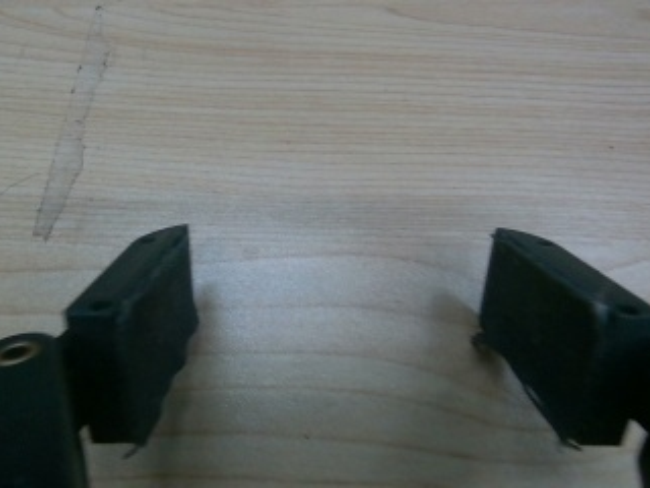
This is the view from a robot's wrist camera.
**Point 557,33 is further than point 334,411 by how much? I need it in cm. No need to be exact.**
Approx. 6 cm

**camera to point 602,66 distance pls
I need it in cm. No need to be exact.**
Approx. 15 cm

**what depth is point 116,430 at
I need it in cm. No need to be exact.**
Approx. 6 cm

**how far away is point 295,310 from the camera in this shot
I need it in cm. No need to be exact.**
Approx. 10 cm

